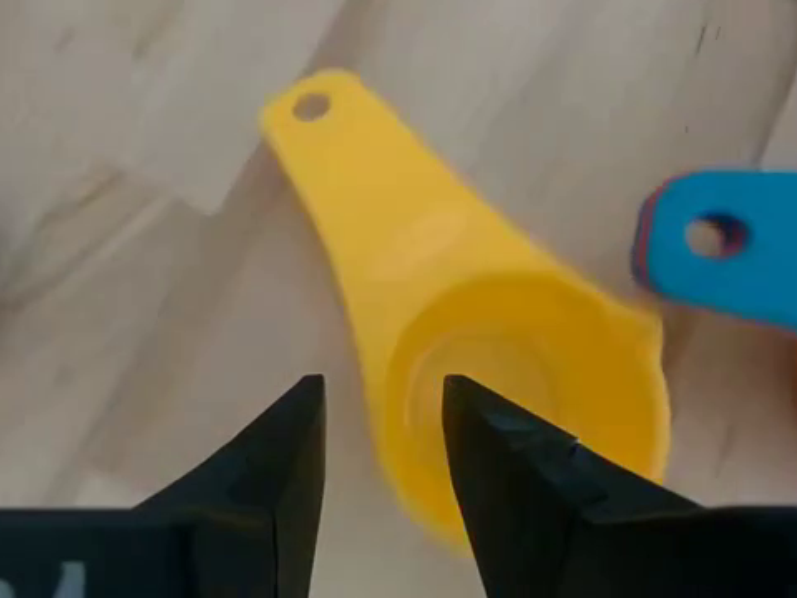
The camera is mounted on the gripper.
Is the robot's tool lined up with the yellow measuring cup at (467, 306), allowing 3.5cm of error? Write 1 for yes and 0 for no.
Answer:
1
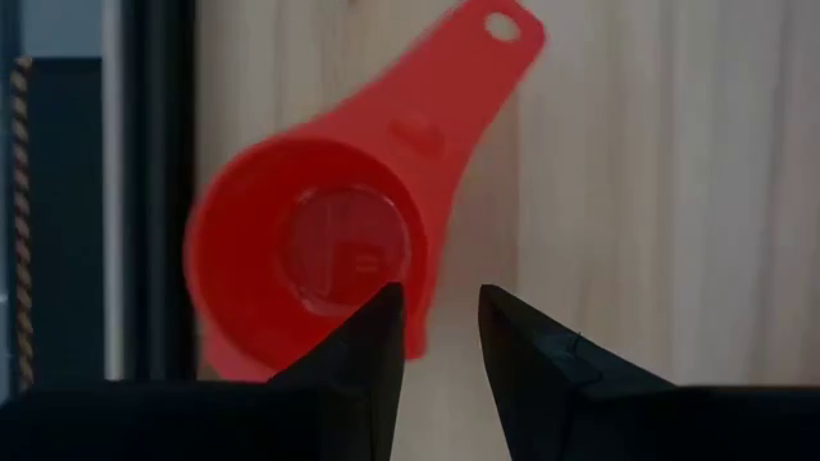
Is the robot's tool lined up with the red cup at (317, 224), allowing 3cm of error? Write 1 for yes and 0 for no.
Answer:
0
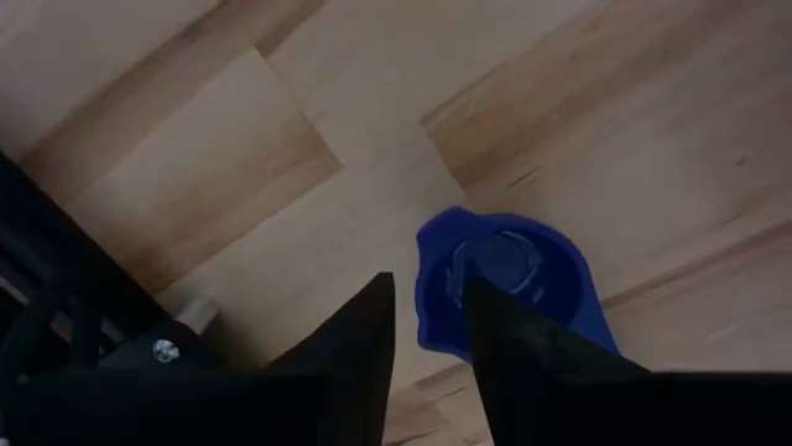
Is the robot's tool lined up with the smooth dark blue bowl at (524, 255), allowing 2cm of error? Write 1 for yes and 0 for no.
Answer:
0
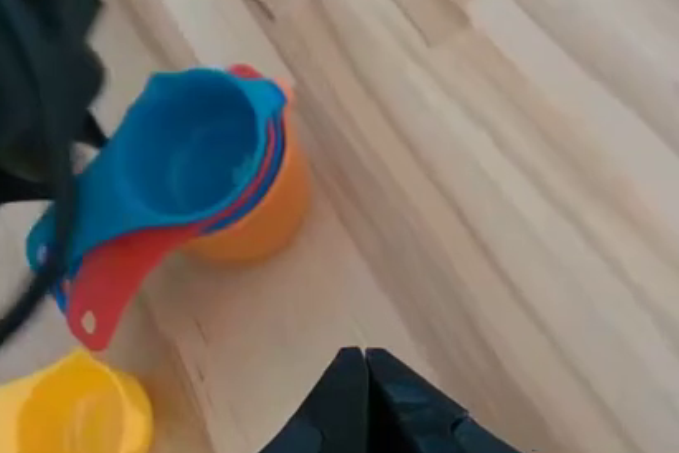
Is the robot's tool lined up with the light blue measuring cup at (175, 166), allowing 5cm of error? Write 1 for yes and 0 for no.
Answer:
0
